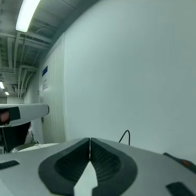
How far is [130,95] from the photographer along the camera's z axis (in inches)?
15.33

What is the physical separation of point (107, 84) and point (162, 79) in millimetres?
279

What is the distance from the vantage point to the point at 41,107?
129 mm

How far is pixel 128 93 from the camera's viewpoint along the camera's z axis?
39.5 centimetres

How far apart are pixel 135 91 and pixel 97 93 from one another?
8.93 inches

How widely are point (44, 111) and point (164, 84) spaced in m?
0.426

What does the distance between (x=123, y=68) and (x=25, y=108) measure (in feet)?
1.401

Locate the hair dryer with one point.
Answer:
(184, 162)

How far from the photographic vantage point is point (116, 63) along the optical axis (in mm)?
418

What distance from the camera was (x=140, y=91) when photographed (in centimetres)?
35.9

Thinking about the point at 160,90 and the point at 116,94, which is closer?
the point at 160,90

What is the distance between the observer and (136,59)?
0.356 m

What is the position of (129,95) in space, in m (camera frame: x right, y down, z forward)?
(0.157, -0.013, 0.393)

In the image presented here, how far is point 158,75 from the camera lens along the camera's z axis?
0.996 feet

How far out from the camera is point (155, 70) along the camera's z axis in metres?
0.310

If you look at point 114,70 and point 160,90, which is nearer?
point 160,90

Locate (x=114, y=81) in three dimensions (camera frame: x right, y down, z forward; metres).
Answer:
(0.091, -0.091, 0.437)
